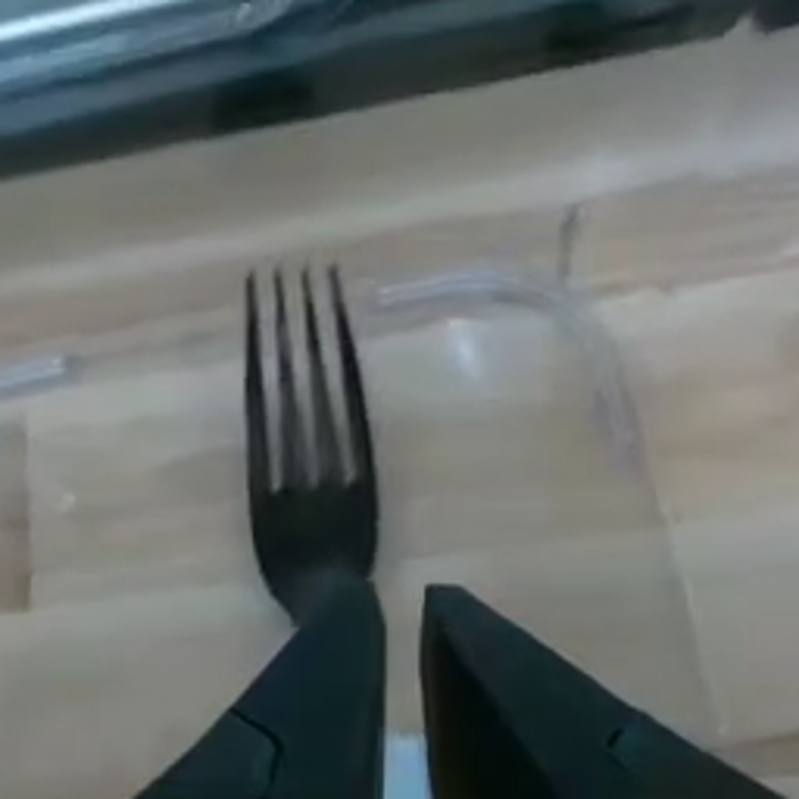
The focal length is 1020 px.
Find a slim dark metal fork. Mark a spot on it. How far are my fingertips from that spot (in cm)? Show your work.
Where the fingertips would meet: at (402, 626), depth ≈ 11.0 cm
Slim dark metal fork: at (310, 457), depth ≈ 18.7 cm
Ahead = object depth − fingertip depth = 18.7 − 11.0 = 7.7 cm
Right of the fingertips ≈ -1.0 cm
Down from the fingertips ≈ -1.8 cm
Straight-line distance = √(ahead² + right² + down²) = √(7.7² + (-1.0)² + (-1.8)²) = 8.0 cm
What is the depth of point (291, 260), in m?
0.204
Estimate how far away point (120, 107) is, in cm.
20.7
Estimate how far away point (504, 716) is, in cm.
7.4
